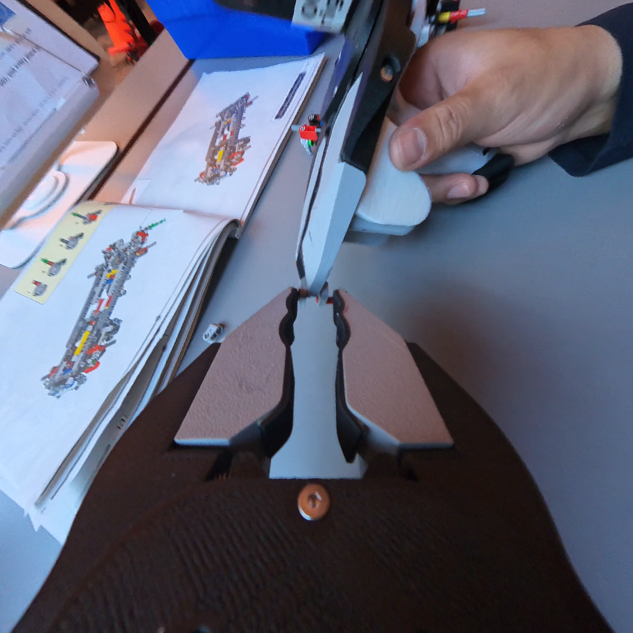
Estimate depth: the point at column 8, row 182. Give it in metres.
0.261 m
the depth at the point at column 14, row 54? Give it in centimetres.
28.4 cm
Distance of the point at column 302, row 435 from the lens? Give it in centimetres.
16.5 cm
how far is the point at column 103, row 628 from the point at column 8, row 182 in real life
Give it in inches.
15.6 in
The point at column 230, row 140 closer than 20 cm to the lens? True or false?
false
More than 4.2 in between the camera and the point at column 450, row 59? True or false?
true
